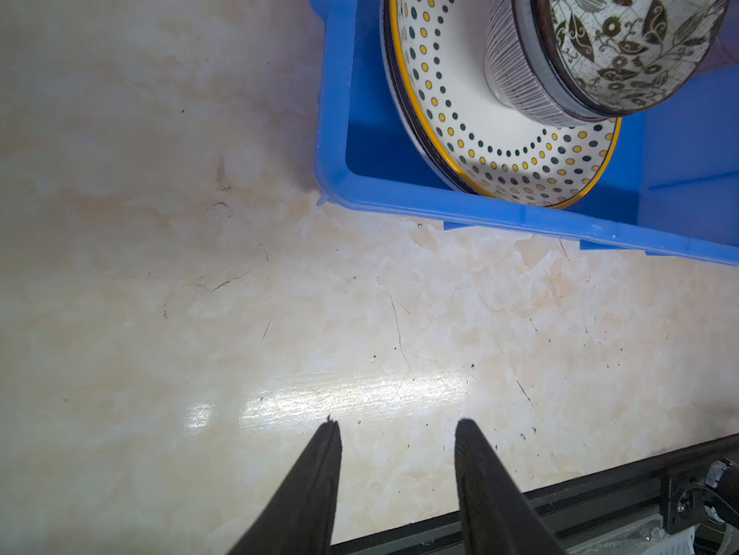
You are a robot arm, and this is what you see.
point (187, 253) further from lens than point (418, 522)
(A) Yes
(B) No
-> B
